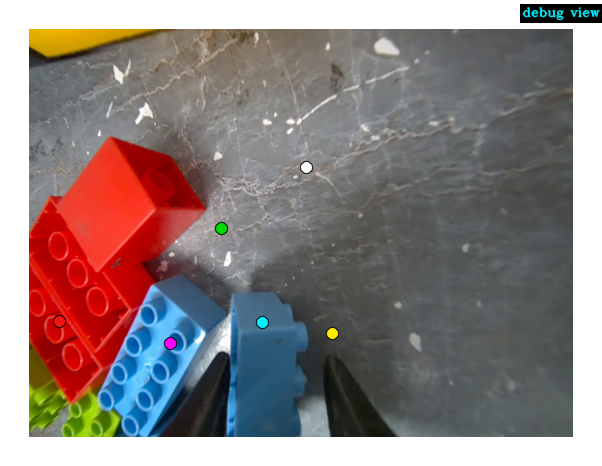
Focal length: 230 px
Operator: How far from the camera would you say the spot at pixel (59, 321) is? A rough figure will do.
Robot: about 100 millimetres
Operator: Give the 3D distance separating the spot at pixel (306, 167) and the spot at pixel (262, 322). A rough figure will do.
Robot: about 60 millimetres
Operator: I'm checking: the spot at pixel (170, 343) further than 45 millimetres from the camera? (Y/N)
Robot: Y
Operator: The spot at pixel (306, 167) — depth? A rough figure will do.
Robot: about 96 millimetres
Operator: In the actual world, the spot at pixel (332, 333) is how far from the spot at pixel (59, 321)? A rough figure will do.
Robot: about 131 millimetres
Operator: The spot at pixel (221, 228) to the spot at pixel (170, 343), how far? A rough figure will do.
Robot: about 49 millimetres
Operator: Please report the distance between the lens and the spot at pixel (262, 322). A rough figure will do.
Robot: about 78 millimetres
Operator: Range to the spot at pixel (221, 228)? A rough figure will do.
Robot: about 104 millimetres
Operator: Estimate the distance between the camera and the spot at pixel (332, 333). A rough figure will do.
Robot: about 100 millimetres
